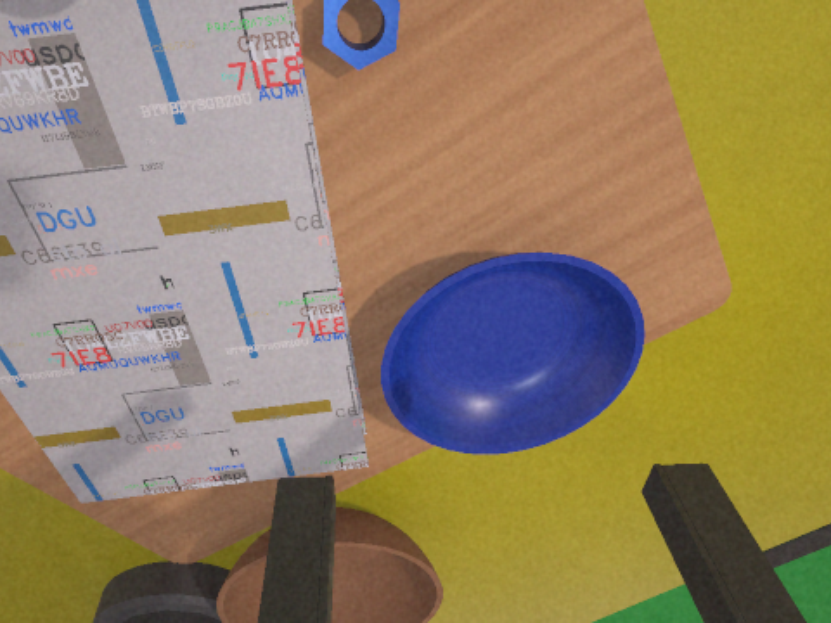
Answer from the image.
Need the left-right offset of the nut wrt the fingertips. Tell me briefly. Roughly 2.4 centimeters left.
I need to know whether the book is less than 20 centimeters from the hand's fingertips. yes
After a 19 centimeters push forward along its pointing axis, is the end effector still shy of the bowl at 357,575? no
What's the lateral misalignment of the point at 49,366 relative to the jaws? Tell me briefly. 13.5 centimeters left or so.
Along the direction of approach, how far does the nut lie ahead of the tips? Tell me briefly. Close to 8.8 centimeters.
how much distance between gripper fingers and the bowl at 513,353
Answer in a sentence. It measures 11.1 centimeters.
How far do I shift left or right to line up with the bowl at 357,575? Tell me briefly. Close to 3.4 centimeters left.
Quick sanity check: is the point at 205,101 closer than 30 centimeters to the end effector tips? yes
